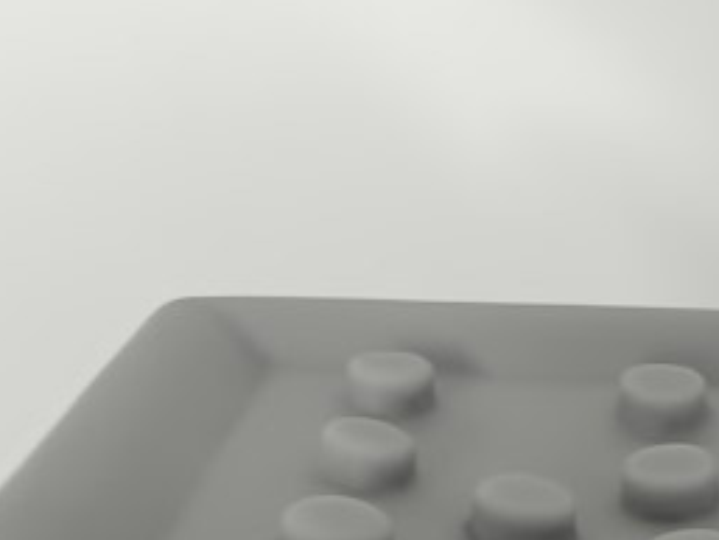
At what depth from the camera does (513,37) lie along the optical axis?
0.234 meters

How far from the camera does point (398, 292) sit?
0.245 meters

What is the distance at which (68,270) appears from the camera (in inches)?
9.88

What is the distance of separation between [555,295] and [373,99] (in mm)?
45

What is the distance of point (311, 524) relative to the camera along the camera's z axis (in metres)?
0.075

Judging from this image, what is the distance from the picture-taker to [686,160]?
0.235 m

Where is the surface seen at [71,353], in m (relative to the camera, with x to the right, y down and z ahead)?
(-0.050, 0.015, 0.254)

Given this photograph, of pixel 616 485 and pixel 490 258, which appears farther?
pixel 490 258

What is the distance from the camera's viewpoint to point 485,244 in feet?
0.794

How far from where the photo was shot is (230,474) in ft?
0.285

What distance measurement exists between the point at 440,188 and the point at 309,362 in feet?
0.462

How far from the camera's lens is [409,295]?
245 mm

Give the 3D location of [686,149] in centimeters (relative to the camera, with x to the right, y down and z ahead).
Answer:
(5.5, -2.0, 23.5)

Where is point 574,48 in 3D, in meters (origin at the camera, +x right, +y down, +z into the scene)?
(0.035, -0.036, 0.234)

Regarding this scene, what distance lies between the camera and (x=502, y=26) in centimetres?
23.4

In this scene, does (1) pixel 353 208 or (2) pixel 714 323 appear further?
(1) pixel 353 208

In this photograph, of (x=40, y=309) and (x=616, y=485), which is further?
(x=40, y=309)

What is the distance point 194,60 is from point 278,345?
14.4 cm

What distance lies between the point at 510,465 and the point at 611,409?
0.012 m
